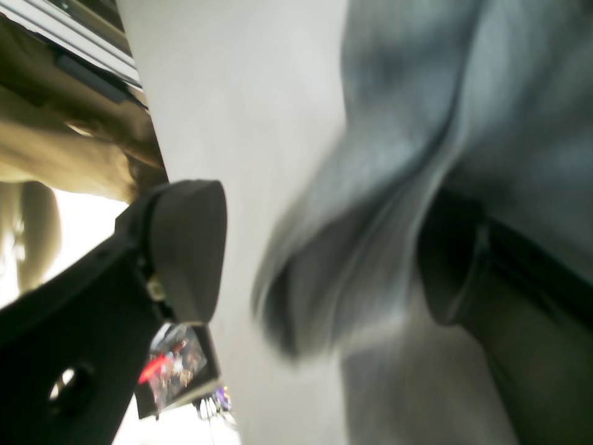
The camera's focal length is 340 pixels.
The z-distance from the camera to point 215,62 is 26.8 cm.
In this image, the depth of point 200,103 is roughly 26.8 cm.
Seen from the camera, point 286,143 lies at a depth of 21.6 cm.
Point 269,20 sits 24.6 cm from the camera.
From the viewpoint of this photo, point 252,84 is 24.2 cm away.
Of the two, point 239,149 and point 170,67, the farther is point 170,67.
